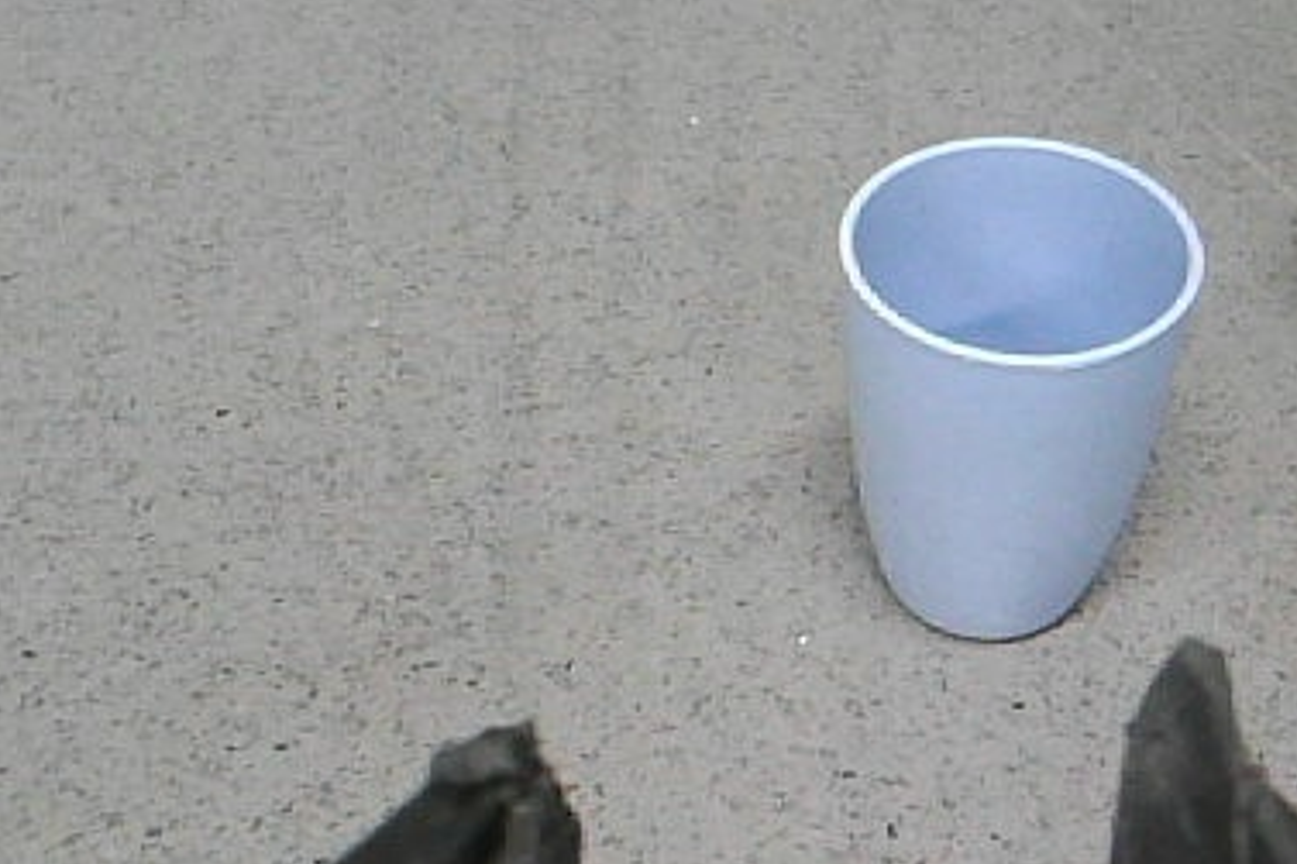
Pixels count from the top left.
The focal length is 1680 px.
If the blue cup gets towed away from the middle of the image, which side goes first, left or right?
right
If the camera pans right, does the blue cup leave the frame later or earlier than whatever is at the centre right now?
later
